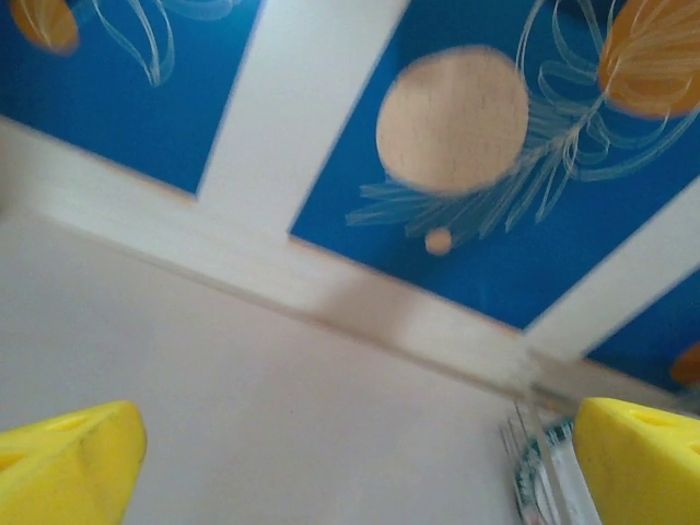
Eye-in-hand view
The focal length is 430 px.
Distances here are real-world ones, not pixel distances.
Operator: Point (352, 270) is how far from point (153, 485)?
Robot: ~0.349 metres
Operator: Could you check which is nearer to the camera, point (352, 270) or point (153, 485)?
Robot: Point (153, 485) is closer.
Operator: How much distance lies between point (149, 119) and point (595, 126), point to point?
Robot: Close to 0.507 metres.
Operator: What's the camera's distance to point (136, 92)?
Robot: 0.467 metres or so.
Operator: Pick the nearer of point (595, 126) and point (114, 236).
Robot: Point (595, 126) is closest.
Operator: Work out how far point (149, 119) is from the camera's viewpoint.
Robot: Maybe 0.486 metres.
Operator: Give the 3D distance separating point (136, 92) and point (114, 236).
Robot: My estimate is 0.212 metres.
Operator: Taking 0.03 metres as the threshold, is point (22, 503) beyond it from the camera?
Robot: yes
